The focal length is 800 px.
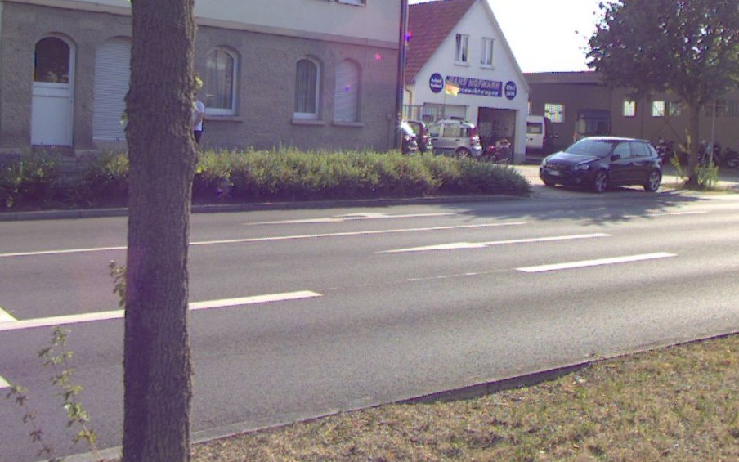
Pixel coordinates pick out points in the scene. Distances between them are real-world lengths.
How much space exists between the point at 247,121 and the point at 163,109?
57.2 ft

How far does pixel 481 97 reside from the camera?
40120 millimetres

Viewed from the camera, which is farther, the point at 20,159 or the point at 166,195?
the point at 20,159

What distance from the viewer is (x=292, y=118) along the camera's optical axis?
66.1ft

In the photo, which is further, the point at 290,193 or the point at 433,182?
the point at 433,182

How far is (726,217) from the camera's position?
628 inches

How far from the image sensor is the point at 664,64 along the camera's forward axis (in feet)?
81.8

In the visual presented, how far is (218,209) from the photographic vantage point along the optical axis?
13967 mm

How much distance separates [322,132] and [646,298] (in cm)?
1395

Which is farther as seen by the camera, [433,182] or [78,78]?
[433,182]

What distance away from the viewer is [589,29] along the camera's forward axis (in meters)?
26.3

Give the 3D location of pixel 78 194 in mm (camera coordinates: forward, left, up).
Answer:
(13555, 5060, 601)

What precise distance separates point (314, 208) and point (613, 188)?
35.8 feet

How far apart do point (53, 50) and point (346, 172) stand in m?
8.79

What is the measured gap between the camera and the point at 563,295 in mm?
7777

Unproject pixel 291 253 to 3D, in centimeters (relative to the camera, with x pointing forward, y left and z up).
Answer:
(975, 95, -25)

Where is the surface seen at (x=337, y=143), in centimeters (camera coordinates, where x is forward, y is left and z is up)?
(2117, 87, 222)

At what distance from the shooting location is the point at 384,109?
22117mm

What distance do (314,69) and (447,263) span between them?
1229cm

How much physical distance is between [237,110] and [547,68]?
105 feet

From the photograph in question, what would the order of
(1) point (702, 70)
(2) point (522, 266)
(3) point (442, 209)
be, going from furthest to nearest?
1. (1) point (702, 70)
2. (3) point (442, 209)
3. (2) point (522, 266)

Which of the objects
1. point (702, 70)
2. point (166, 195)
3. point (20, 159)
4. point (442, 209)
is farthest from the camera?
point (702, 70)

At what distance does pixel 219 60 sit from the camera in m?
18.8
